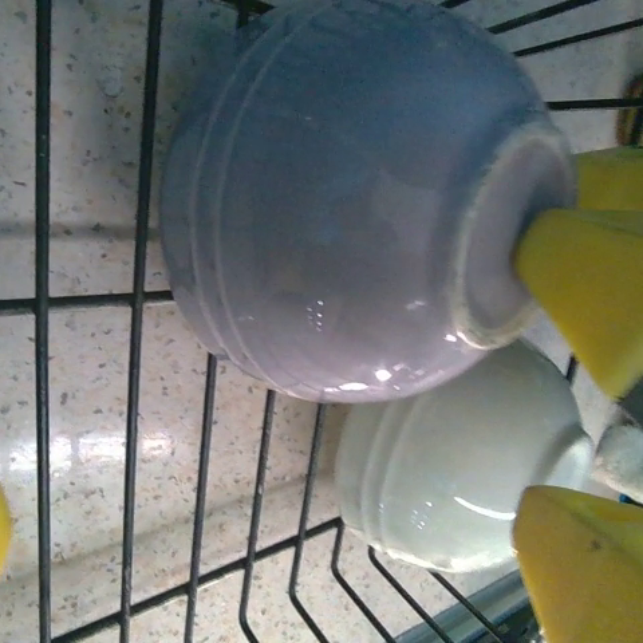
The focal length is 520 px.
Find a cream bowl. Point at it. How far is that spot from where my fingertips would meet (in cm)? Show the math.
Where the fingertips would meet: pixel (258, 512), depth ≈ 9.3 cm
Cream bowl: pixel (453, 469), depth ≈ 17.3 cm
Ahead = object depth − fingertip depth = 17.3 − 9.3 = 8.0 cm
Right of the fingertips ≈ 6.6 cm
Down from the fingertips ≈ 1.5 cm
Total distance = √(ahead² + right² + down²) = √(8.0² + 6.6² + 1.5²) = 10.5 cm
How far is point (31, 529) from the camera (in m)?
0.167
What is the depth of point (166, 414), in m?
0.186
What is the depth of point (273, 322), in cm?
12.1
